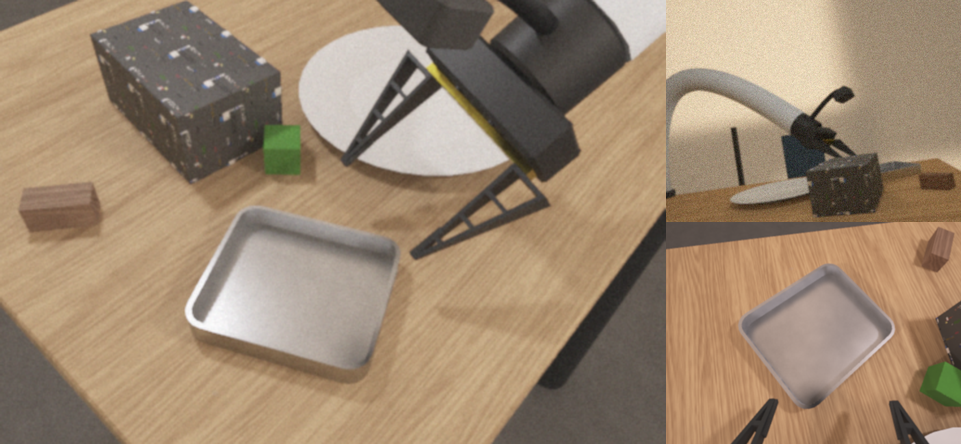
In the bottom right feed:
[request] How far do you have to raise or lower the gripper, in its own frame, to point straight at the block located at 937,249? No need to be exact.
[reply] Up by 83 millimetres
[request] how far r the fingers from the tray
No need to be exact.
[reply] 78 millimetres
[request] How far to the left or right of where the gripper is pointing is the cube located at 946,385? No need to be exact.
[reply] Right by 100 millimetres
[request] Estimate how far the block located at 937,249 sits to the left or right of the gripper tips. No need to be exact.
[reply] Right by 124 millimetres
